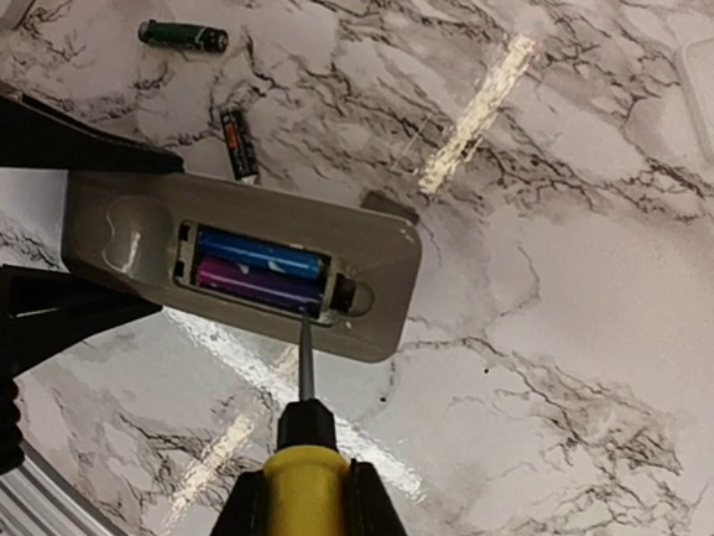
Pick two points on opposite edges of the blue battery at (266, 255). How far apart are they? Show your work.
Real size ≈ 4.2 cm
Endpoints: (198, 239), (323, 270)
Size in pixels = √((323 − 198)² + (270 − 239)²) = 129 px
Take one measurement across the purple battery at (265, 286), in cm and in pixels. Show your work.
Real size ≈ 4.3 cm
Endpoints: (196, 270), (321, 300)
Size in pixels = √((321 − 196)² + (300 − 270)²) = 129 px
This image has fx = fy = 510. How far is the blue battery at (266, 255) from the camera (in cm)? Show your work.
Depth = focal length × real size ÷ size in pixels = 510 × 4.2 ÷ 129 = 16.6 cm
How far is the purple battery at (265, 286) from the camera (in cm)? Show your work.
Depth = focal length × real size ÷ size in pixels = 510 × 4.3 ÷ 129 = 17.0 cm
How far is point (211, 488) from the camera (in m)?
0.225
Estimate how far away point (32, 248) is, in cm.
24.2
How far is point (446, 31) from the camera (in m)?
0.191
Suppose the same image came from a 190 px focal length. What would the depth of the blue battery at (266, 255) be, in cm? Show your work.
Depth = focal length × real size ÷ size in pixels = 190 × 4.2 ÷ 129 = 6.2 cm
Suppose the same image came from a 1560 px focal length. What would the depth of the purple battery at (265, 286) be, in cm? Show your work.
Depth = focal length × real size ÷ size in pixels = 1560 × 4.3 ÷ 129 = 52.0 cm
